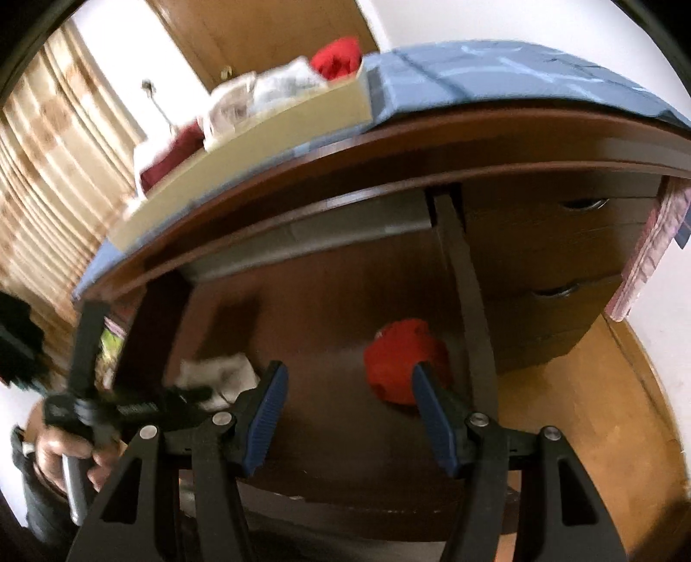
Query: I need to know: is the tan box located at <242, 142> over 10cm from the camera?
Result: yes
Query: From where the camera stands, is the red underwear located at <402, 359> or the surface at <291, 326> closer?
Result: Pretty sure it's the red underwear located at <402, 359>.
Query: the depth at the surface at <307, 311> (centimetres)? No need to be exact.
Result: 28cm from the camera.
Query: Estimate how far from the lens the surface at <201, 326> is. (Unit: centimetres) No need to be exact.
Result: Close to 33cm.
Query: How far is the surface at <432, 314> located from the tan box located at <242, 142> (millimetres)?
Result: About 198mm, straight-line.
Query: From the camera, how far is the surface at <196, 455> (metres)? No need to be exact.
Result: It's about 0.05m away.
